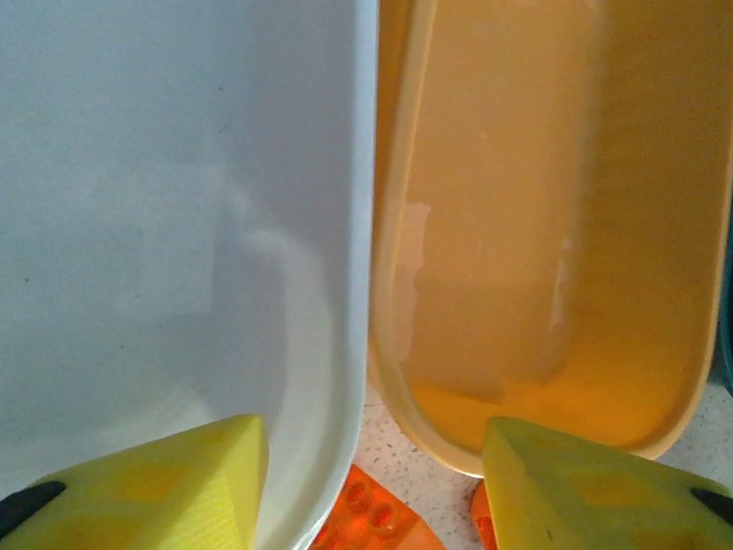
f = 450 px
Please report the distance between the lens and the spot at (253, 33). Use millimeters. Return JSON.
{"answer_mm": 145}
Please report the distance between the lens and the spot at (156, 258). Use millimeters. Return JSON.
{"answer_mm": 132}
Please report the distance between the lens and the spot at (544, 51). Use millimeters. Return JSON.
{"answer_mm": 213}
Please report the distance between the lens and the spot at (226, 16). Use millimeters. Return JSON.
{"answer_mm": 140}
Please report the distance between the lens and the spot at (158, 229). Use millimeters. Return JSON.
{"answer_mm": 132}
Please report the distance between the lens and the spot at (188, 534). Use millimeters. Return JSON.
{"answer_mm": 57}
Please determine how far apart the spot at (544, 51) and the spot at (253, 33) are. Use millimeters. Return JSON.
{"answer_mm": 142}
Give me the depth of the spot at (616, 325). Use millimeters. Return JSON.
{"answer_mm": 200}
